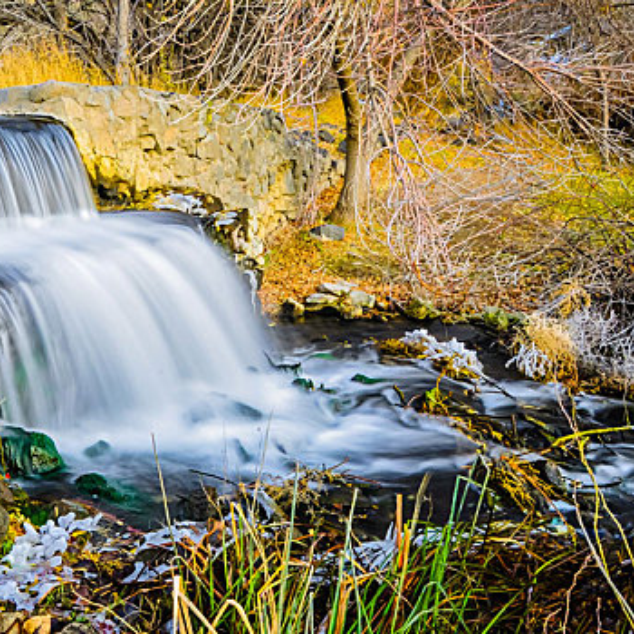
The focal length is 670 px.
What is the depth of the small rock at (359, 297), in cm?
768.9
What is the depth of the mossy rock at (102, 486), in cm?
375.0
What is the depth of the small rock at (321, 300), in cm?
776.2
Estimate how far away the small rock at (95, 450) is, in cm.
431.6
